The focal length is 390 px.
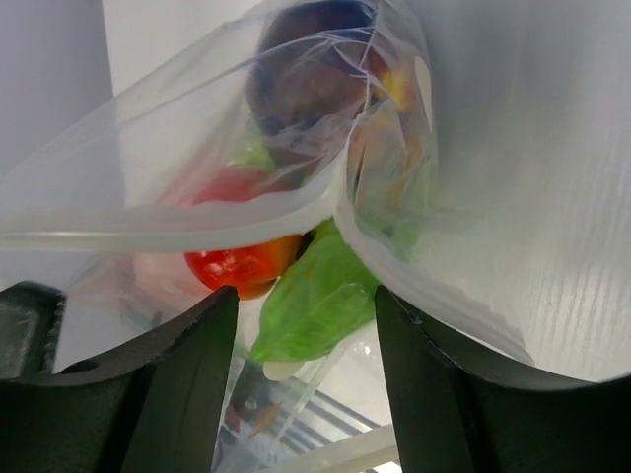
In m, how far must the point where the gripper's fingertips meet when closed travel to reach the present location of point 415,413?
0.066

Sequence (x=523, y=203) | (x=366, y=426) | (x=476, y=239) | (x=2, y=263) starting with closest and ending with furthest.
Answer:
(x=523, y=203), (x=476, y=239), (x=366, y=426), (x=2, y=263)

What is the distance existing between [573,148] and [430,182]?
7.6 cm

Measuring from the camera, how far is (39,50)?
0.532 m

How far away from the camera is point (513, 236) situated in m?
0.216

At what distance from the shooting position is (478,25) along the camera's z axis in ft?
0.684

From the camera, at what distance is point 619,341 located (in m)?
0.190

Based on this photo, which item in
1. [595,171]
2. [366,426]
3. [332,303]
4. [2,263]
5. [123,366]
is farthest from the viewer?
[2,263]

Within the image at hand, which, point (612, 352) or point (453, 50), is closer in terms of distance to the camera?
point (612, 352)

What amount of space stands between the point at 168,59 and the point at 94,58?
233 mm

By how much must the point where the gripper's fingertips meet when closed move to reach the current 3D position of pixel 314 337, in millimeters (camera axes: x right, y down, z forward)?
(3, 18, 3)

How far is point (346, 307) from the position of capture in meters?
0.146

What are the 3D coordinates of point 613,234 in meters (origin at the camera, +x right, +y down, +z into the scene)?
(0.144, -0.003, 0.184)

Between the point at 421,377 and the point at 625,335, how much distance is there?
163 millimetres

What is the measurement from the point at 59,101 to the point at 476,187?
1.967 feet

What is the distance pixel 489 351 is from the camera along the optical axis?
8.6cm

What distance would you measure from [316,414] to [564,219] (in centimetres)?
27.6

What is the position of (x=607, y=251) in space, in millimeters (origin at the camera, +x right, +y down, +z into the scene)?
(143, 6, 187)

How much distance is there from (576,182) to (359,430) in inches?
10.09

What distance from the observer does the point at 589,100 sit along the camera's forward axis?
18.1cm

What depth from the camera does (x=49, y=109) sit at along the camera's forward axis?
55.1 centimetres

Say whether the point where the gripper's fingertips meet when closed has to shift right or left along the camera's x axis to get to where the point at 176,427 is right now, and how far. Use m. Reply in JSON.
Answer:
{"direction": "left", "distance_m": 0.025}

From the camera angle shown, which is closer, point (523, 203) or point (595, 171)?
point (595, 171)

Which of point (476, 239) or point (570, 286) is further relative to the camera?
point (476, 239)

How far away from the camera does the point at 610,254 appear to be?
0.186m

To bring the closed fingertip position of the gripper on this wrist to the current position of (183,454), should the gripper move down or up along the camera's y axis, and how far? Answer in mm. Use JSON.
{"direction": "down", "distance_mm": 28}

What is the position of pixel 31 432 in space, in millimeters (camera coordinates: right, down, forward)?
(-32, 22, 43)
